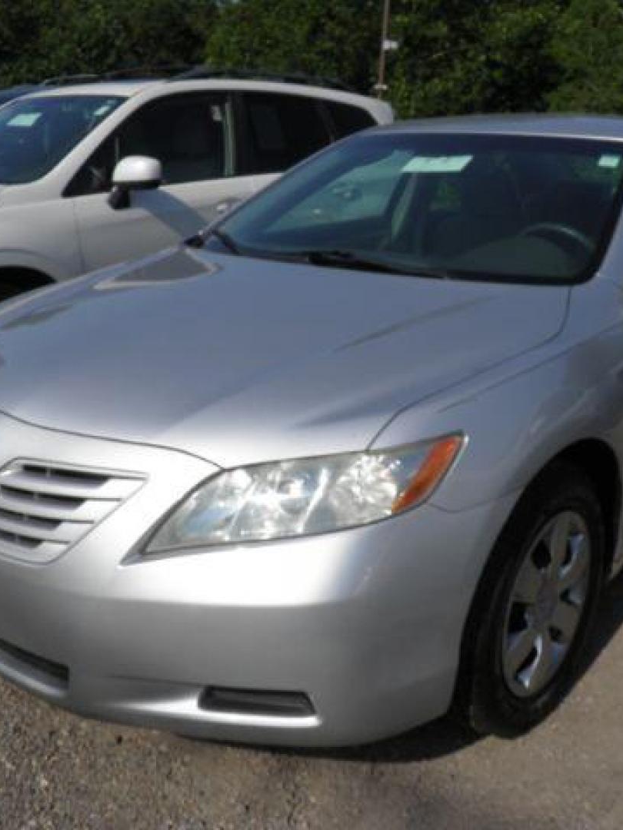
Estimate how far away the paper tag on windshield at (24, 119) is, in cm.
600.8
